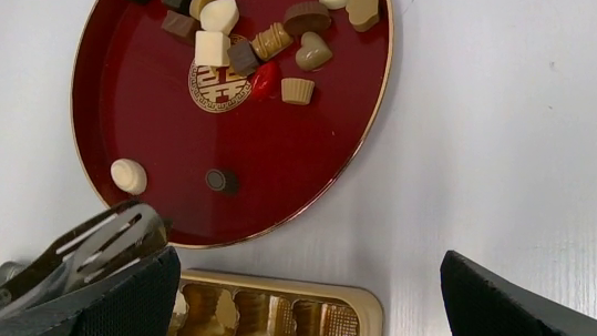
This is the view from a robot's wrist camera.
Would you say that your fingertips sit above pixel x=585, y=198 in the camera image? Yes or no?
No.
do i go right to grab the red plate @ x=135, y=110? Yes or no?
No.
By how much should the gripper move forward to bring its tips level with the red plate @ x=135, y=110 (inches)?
The red plate @ x=135, y=110 is 9.7in ahead.
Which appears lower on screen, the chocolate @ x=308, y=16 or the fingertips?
The fingertips are lower in the picture.
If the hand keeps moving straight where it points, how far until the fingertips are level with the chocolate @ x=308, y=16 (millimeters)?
Estimated 241mm.
